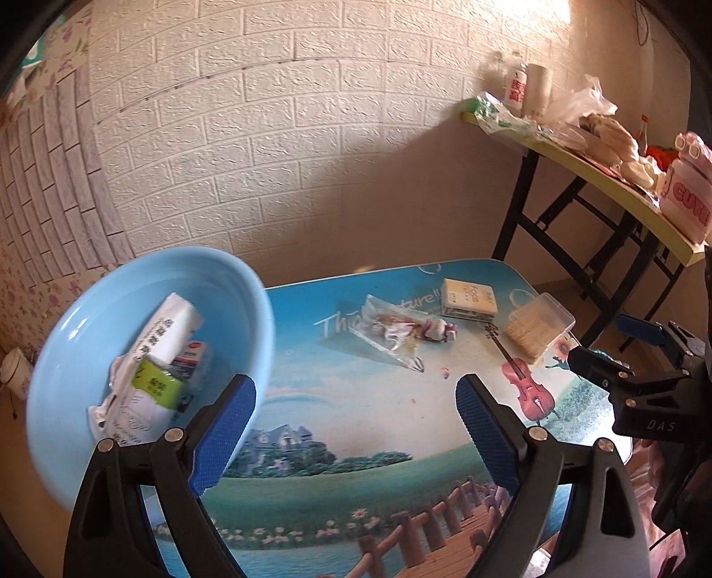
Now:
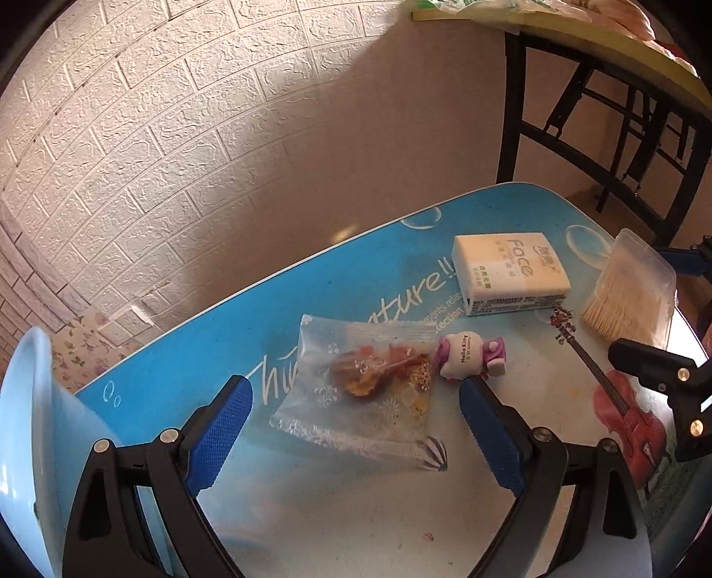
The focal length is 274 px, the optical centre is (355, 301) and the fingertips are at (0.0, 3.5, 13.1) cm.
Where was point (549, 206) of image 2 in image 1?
[507, 276]
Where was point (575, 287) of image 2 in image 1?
[501, 314]
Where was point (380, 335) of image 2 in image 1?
[402, 312]
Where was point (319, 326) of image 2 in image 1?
[375, 300]
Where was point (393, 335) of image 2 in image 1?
[407, 313]
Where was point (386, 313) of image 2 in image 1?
[403, 306]
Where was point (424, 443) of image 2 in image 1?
[414, 359]
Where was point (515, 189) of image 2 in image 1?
[488, 263]
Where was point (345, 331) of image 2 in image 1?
[387, 306]
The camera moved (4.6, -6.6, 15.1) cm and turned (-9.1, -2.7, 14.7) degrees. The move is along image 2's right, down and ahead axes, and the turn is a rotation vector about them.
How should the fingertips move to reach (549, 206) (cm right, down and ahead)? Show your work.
Same point in image 1: (507, 276)
Lens distortion: too large to triangulate
Depth by eye ≈ 18.6 cm
Right of the camera ≈ 17.1 cm
Down from the camera ≈ -8.5 cm
From the fingertips = (right, down, depth) - fingertips = (17.1, -8.5, 18.6) - (0.0, 3.5, 13.1) = (17.1, -12.0, 5.5) cm
Would closing now pinch that exact spot? no
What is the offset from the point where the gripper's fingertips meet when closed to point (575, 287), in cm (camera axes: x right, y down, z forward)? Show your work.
Same point in image 1: (501, 314)
Lens distortion: too large to triangulate
Depth by eye ≈ 13.7 cm
Right of the camera ≈ 14.5 cm
Down from the camera ≈ -0.9 cm
From the fingertips = (right, down, depth) - fingertips = (14.5, -0.9, 13.7) - (0.0, 3.5, 13.1) = (14.5, -4.4, 0.6) cm
Would closing now pinch that exact spot? no
